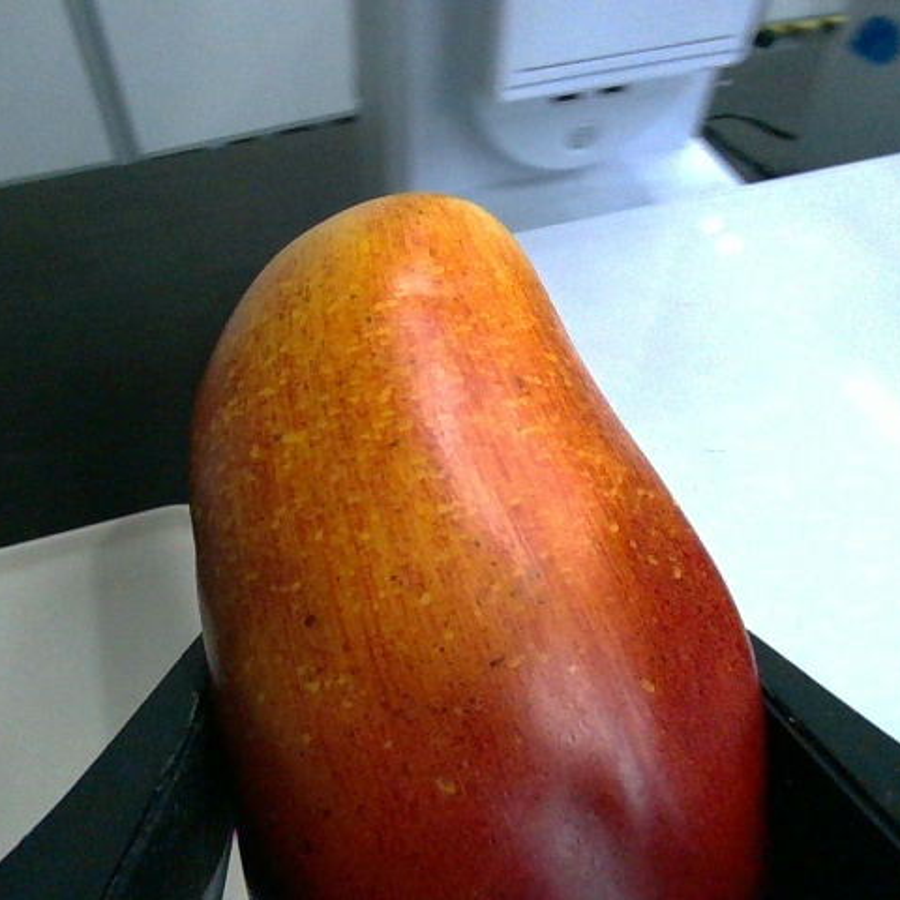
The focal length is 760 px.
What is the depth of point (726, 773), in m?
0.070
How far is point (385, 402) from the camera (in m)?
0.073
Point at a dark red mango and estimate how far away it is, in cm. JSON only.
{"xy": [460, 600], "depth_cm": 6.6}
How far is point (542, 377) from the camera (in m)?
0.082
